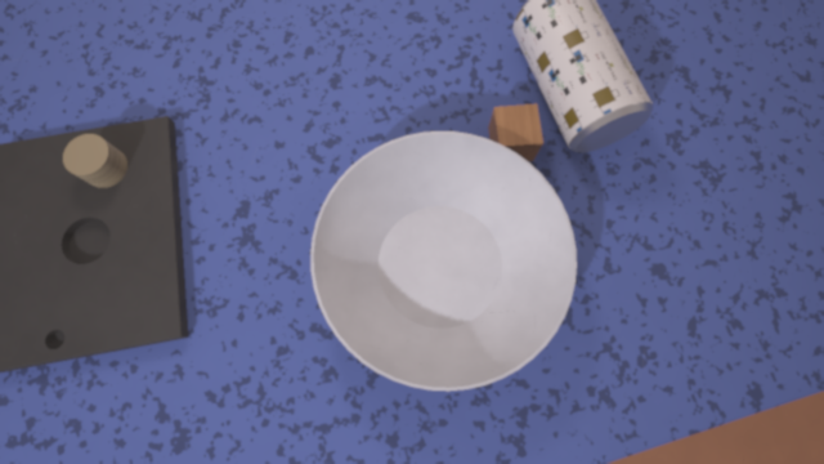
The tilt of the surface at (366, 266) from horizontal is 42°.
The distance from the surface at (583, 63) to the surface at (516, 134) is 6.9 cm.
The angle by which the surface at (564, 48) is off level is 35°.
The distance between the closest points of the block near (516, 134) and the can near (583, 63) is 1.2 cm.
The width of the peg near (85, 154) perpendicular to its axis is 3.4 cm.
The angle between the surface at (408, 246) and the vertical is 90°.
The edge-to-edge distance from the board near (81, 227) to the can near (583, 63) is 29.6 cm.
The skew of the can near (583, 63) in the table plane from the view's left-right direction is 70°.
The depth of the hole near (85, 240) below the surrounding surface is 0.9 cm.
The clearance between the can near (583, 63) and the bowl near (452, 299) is 4.5 cm.
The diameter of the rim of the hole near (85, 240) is 3.7 cm.
